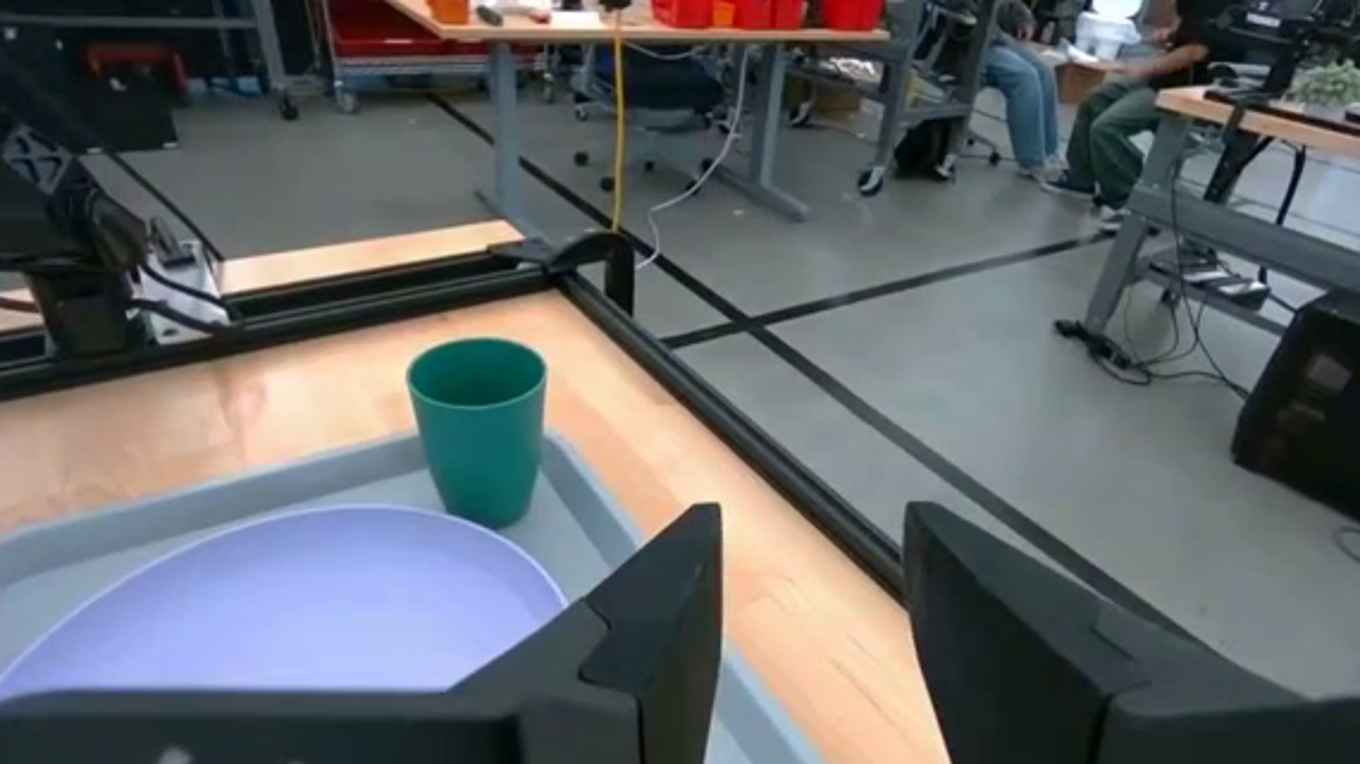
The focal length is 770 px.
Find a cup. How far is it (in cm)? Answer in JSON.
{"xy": [476, 376], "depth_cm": 48.3}
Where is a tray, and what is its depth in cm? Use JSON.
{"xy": [51, 564], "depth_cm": 41.8}
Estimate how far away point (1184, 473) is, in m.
2.012
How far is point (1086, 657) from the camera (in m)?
0.063
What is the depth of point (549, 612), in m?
0.408
